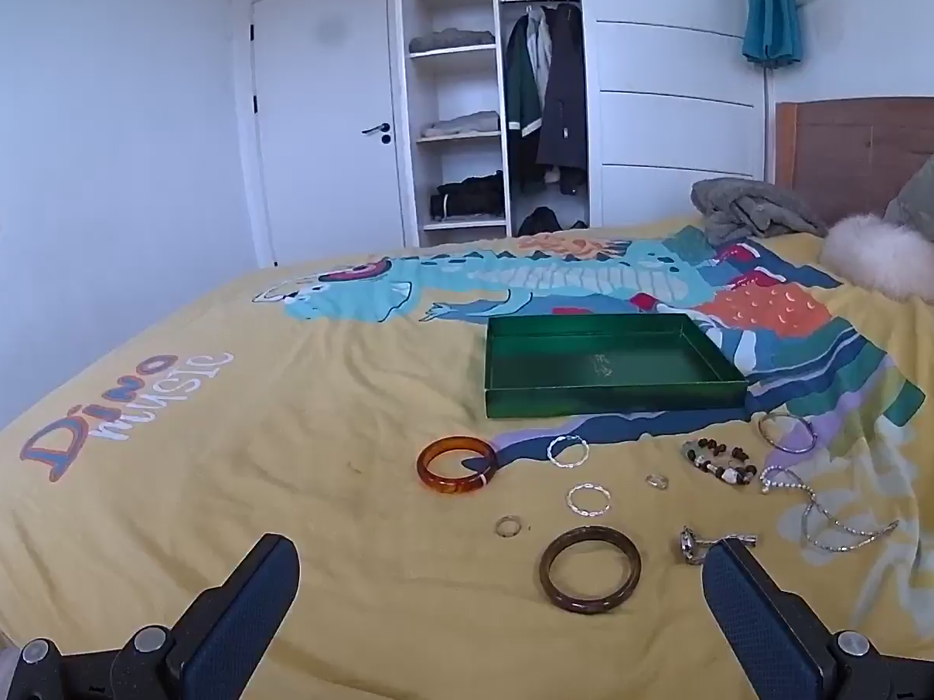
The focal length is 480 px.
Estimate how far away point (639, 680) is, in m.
0.253
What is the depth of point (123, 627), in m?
0.258
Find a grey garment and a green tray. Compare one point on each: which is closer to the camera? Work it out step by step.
Grey garment: pixel (453, 37), depth ≈ 150.1 cm
Green tray: pixel (548, 365), depth ≈ 61.1 cm
Compare the depths: 61.1 < 150.1
Closer to the camera: green tray
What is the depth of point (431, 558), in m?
0.351
